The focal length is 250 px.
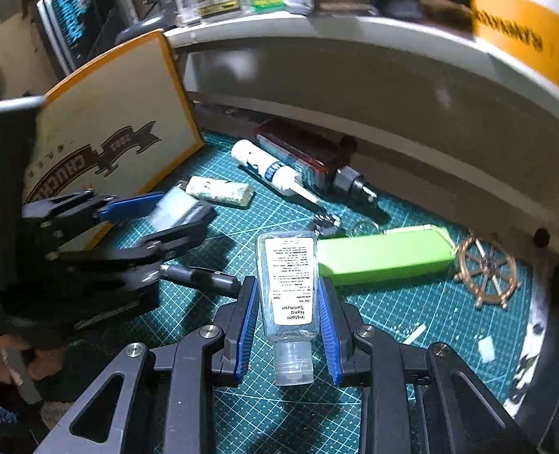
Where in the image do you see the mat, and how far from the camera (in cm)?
(390,317), 14.4 cm

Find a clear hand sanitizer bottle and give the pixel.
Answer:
(288,280)

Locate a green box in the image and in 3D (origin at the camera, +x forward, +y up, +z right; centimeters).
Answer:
[386, 256], at (14.7, -1.9, 6.7)

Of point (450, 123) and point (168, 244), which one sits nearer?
point (168, 244)

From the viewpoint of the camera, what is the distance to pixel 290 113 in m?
0.26

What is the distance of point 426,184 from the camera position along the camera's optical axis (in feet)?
0.65

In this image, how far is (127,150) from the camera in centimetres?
20.8

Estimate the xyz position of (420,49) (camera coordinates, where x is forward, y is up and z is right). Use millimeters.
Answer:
(89, 91, 72)

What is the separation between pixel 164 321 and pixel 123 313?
7.9 centimetres

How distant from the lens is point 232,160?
0.855ft

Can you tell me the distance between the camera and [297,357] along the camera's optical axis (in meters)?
0.10

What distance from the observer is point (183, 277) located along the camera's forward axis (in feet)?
0.56

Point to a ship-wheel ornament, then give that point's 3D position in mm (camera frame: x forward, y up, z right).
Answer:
[487, 272], at (141, -37, 159)

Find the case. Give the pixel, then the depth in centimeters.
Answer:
(175, 207), 17.9 centimeters

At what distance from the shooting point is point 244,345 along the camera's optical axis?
77mm

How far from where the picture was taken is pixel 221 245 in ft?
0.65

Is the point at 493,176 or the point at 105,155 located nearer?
the point at 493,176

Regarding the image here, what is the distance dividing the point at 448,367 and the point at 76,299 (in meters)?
0.14

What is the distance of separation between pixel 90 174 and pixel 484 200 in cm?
36.8

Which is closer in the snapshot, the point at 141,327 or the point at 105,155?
the point at 141,327

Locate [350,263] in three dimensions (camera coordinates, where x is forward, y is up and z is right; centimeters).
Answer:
(14.9, -2.3, 4.4)

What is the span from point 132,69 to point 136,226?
156mm
